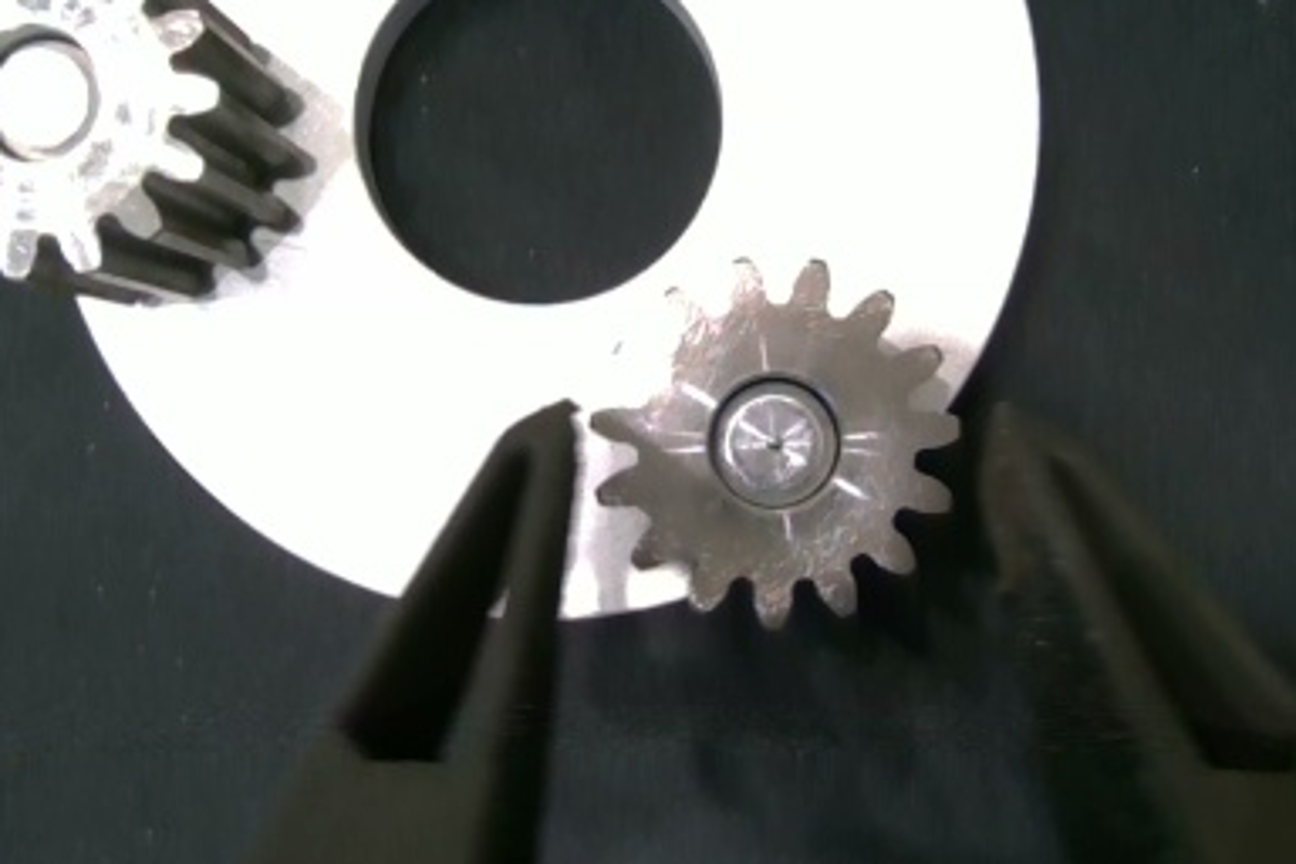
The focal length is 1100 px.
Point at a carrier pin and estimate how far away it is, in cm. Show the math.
Location: (777, 443)
Endpoints: (729, 398), (822, 491)
Apparent span = √((822 - 729)² + (491 - 398)²) = 132 px
Physical span ≈ 1.5 cm
Depth = focal length · physical span / apparent span = 1100 · 1.5 / 132 = 12.5 cm
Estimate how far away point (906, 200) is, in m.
0.153
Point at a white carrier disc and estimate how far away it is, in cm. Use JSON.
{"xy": [943, 65], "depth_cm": 15.2}
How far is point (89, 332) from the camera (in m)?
0.154
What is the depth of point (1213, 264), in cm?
16.0
